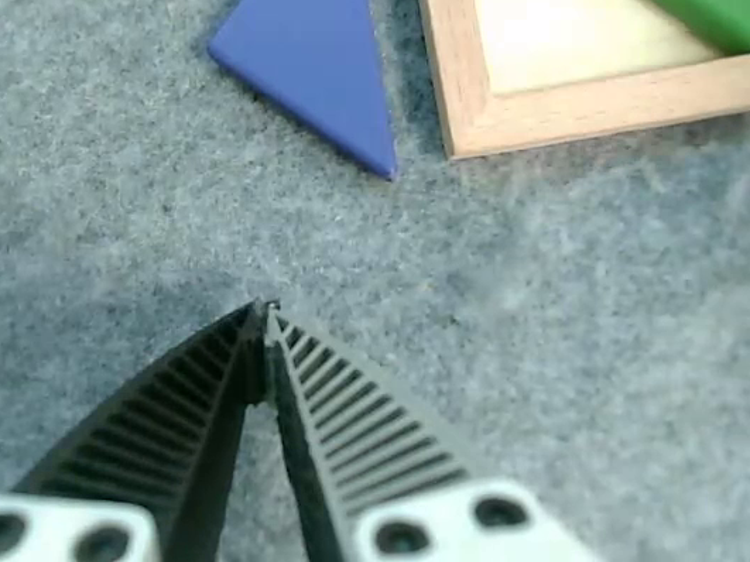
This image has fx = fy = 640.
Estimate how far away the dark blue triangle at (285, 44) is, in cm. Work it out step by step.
Physical size ≈ 3.3 cm
Edges: (214, 58), (373, 29)
Apparent size = sqrt((373 - 214)^2 + (58 - 29)^2) = 162 px
Depth = focal length * physical size / apparent size = 640 * 3.3 / 162 = 13.0 cm
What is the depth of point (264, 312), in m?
0.12
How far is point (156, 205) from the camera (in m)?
0.14
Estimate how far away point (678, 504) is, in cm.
12.3
